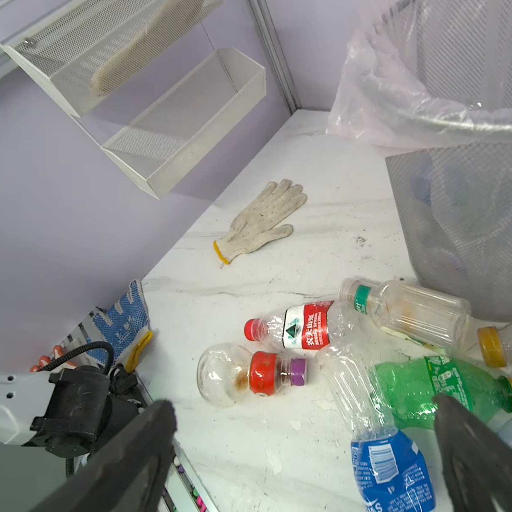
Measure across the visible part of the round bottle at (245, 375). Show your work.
Actual size ≈ 14.0 cm
Edges: (197, 375), (306, 375)
Size in pixels = 306 − 197 = 109 px
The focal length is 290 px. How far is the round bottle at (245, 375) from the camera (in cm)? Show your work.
Depth = focal length × actual size ÷ size in pixels = 290 × 14.0 ÷ 109 = 37.2 cm
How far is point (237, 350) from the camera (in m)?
0.398
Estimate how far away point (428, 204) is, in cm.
25.7
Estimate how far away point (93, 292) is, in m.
0.641
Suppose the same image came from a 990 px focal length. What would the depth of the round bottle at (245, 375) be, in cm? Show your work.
Depth = focal length × actual size ÷ size in pixels = 990 × 14.0 ÷ 109 = 127.2 cm
